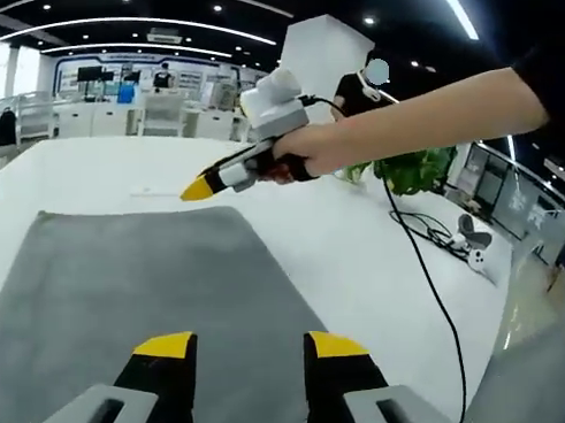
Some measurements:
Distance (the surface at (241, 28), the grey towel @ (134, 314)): 5711mm
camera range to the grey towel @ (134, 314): 191mm
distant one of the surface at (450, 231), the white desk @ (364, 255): the surface at (450, 231)
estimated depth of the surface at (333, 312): 277mm
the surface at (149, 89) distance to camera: 2575mm
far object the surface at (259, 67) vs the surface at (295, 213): the surface at (259, 67)
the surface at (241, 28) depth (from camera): 4121mm
